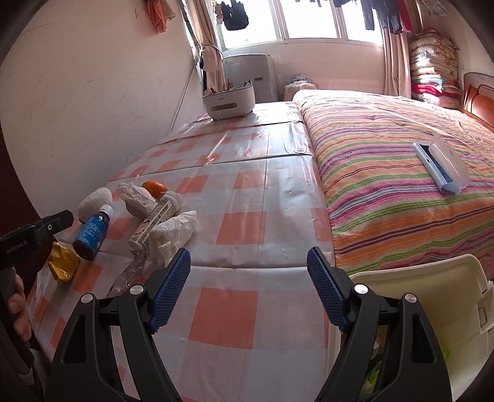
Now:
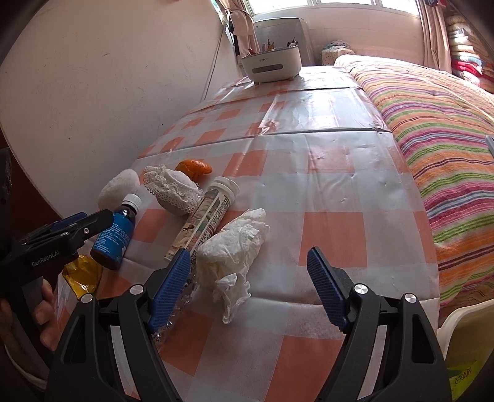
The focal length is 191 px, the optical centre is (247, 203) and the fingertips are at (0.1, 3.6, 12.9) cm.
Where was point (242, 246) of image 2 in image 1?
[175, 226]
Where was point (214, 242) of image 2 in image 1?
[159, 225]
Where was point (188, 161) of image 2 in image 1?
[150, 182]
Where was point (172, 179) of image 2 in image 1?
[137, 192]
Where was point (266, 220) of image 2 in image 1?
[196, 217]
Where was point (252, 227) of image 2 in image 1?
[184, 218]
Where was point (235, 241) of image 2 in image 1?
[172, 224]
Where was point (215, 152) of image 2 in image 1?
[170, 177]
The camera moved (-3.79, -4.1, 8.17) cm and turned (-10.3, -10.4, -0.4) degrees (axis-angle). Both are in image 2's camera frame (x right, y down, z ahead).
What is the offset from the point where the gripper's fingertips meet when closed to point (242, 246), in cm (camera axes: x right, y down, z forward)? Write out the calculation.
Match in image 1: (175, 226)
Lens distortion: small
Without the rotation = (175, 226) rotated by (10.3, 10.4, 0.4) degrees = (213, 191)
Disparity in y = 191 - 246 = -55 px
Pixels from centre = 191 - 203 = -12 px
Depth = (focal length * move down - pixels from centre * move ahead) / disparity = (191 * (-4.1) - (-12) * 8.17) / (-55) = (-783.1 - (-98.04)) / (-55) = -685.06 / (-55) = 12.5 cm
Right of the camera = (x - centre x) * depth / focal length = (242 - 247) * 12.5 / 191 = -0.3 cm
Down from the camera = (y - centre y) * depth / focal length = (246 - 203) * 12.5 / 191 = 2.8 cm
From the fingertips = (right, down, depth) - fingertips = (-0.3, 2.8, 12.5) - (0.1, 3.6, 12.9) = (-0.4, -0.8, -0.4) cm
Between the fingers? yes
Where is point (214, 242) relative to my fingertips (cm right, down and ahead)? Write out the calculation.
Match in image 1: (159, 225)
Lens distortion: small
Without the rotation = (159, 225) rotated by (10.3, 10.4, 0.4) degrees = (198, 190)
Disparity in y = 190 - 242 = -52 px
Pixels from centre = 190 - 203 = -13 px
Depth = (focal length * move down - pixels from centre * move ahead) / disparity = (191 * (-4.1) - (-13) * 8.17) / (-52) = (-783.1 - (-106.21)) / (-52) = -676.89 / (-52) = 13.0 cm
Right of the camera = (x - centre x) * depth / focal length = (214 - 247) * 13.0 / 191 = -2.2 cm
Down from the camera = (y - centre y) * depth / focal length = (242 - 203) * 13.0 / 191 = 2.7 cm
From the fingertips = (right, down, depth) - fingertips = (-2.2, 2.7, 13.0) - (0.1, 3.6, 12.9) = (-2.3, -0.9, 0.1) cm
Between the fingers? maybe
